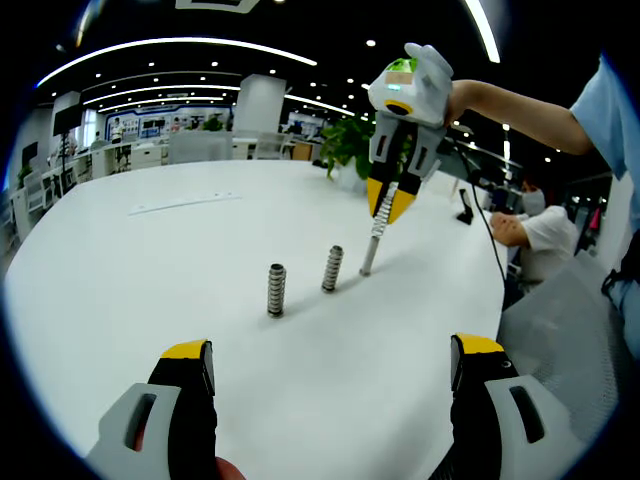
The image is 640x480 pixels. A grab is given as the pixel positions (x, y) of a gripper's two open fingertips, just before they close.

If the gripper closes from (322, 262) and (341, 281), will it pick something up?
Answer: Yes

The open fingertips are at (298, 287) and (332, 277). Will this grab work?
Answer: No

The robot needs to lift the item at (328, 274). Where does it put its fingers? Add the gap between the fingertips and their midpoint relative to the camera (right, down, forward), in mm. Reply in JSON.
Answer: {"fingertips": [[315, 270], [347, 271]], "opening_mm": 39, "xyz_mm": [3, 32, 244]}

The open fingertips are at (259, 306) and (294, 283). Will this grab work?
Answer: Yes

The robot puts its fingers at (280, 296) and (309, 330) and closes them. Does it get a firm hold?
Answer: No

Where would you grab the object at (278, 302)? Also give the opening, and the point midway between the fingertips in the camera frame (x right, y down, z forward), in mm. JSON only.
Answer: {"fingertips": [[245, 288], [307, 296]], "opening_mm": 59, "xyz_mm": [-50, 47, 193]}

